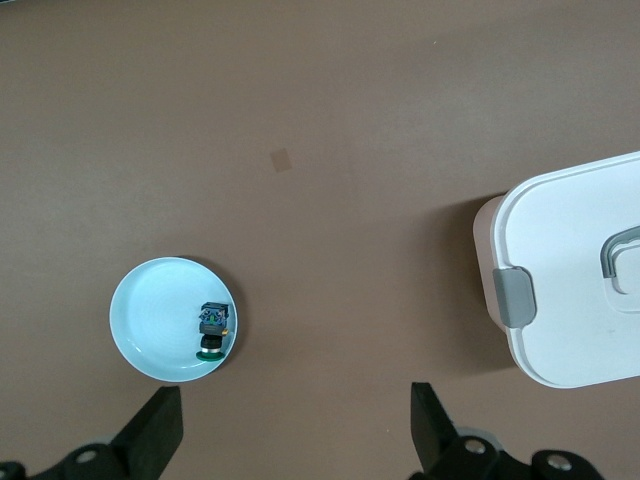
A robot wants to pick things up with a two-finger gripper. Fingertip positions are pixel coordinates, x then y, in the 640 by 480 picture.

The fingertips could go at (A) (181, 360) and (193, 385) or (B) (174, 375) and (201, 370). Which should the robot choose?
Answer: A

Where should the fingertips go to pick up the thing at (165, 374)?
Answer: [[196, 312], [229, 359]]

